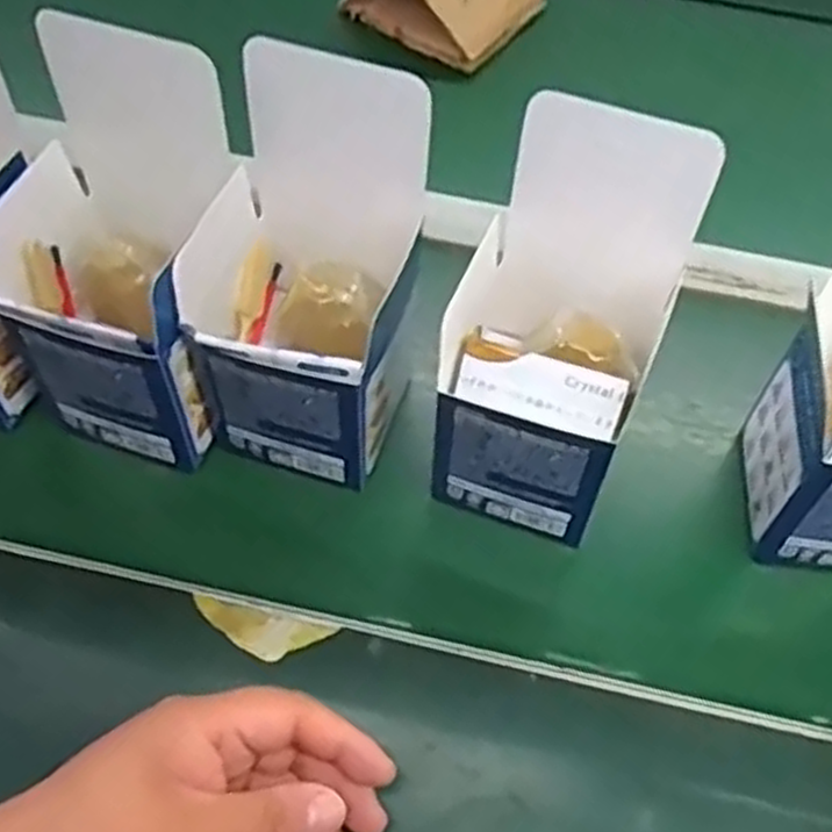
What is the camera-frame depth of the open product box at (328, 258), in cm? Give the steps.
Edges: (362, 60), (261, 462)
Actual size parallel to the image plane ≈ 19.0 cm
Size in the image = √((362 − 261)² + (462 − 60)²) = 414 px
Focal length ≈ 920 px
Depth = focal length × actual size / size in the image = 920 × 19.0 / 414 = 42.2 cm
